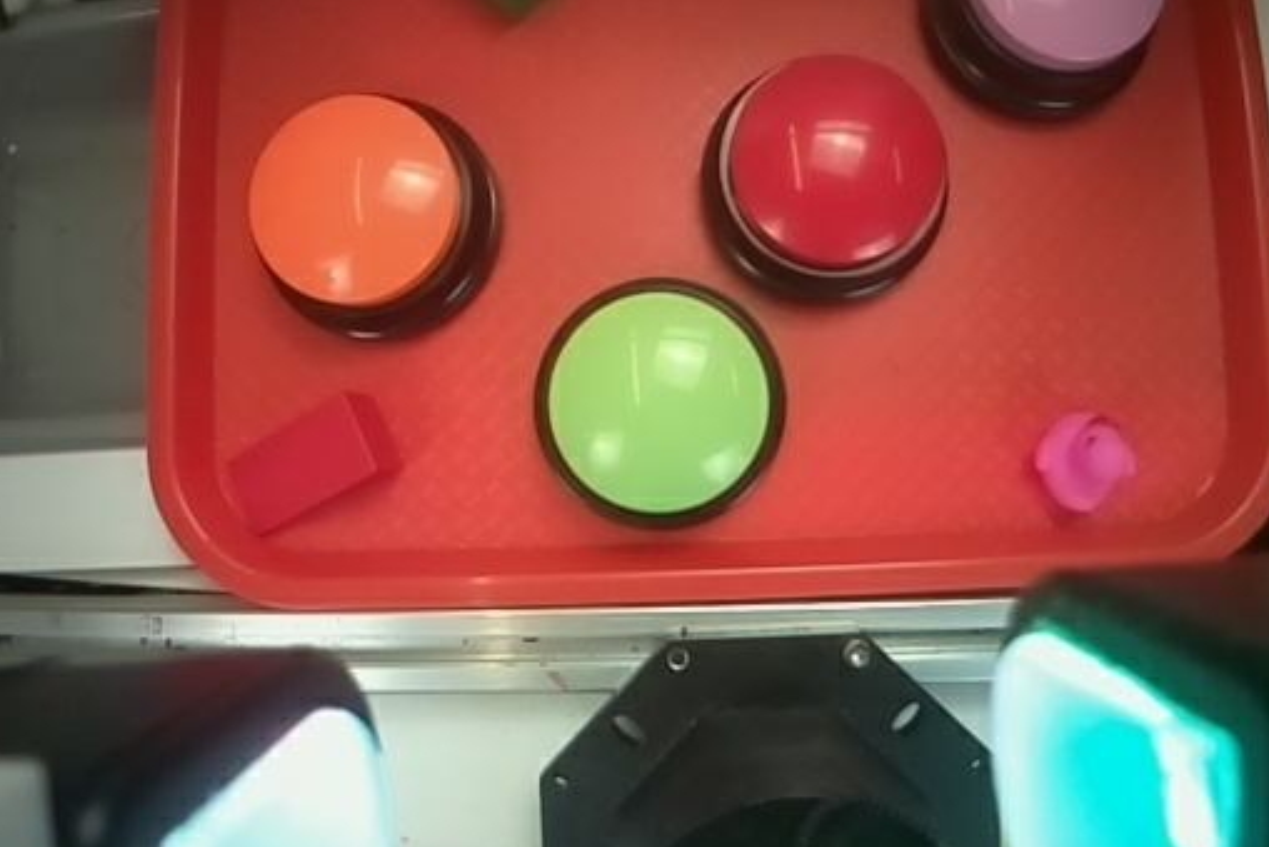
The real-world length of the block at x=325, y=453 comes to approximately 0.058 m.
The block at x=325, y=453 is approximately 0.029 m in width.
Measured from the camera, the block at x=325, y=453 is 0.273 m away.
